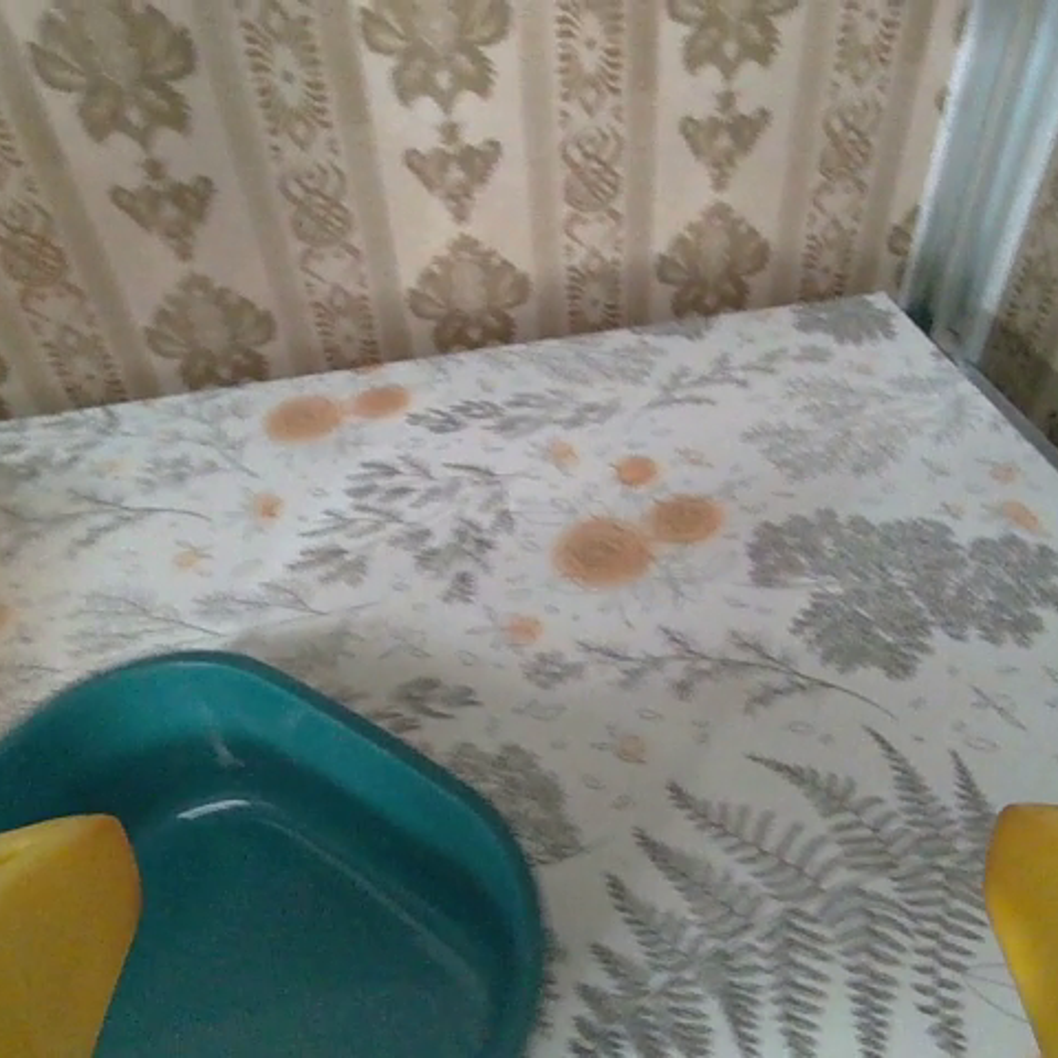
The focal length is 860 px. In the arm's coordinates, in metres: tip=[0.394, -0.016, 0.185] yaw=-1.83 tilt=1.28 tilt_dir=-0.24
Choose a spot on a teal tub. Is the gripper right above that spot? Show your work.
Teal tub: at (283, 880)
Where the gripper would land: below the picture
Error right in the picture ≈ -0.094 m
Error up in the picture ≈ 0.080 m
Picture right, in the arm's axes = (cos(yaw), sin(yaw)) = (cos(-1.83), sin(-1.83)) = (-0.256, -0.967)
Picture up, in the arm's axes = (-sin(yaw), cos(yaw)) = (0.967, -0.256)
Move = error right · picture right + error up · picture up = -0.094 · (-0.256, -0.967) + 0.080 · (0.967, -0.256) = (0.101, 0.070) m
New position = tip + move = (0.394, -0.016) + (0.101, 0.070) = (0.495, 0.054) m
Length of the move = √(0.101² + 0.070²) = 0.123 m
Lined up (within 0.02 m)? 0.123 ≥ 0.02, so no
